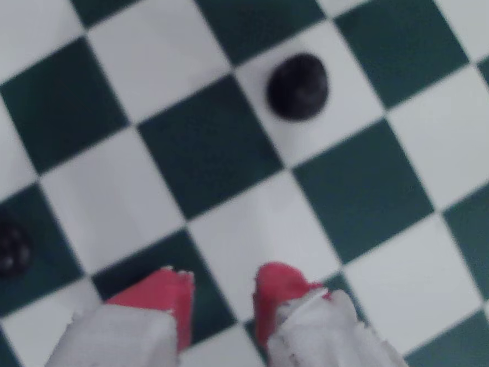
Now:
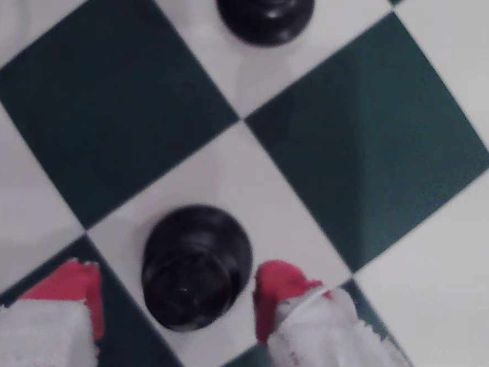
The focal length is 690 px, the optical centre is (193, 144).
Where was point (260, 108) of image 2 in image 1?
[341, 18]
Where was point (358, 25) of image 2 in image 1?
out of view
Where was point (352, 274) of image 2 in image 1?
[386, 117]
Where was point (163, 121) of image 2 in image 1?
[286, 18]
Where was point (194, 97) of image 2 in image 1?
[305, 7]
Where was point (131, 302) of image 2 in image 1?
[256, 120]
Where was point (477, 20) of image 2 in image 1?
out of view
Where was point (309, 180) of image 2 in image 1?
[365, 60]
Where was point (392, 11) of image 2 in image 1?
out of view
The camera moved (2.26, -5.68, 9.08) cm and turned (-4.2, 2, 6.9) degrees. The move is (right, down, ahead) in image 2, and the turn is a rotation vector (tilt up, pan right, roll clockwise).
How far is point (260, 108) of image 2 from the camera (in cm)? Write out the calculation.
In image 1: (341, 18)
Lens distortion: too large to triangulate
Estimated depth ≈ 12.9 cm
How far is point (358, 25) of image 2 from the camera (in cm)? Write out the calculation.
In image 1: out of view, so can't triangulate
Estimated depth ≈ 12.8 cm
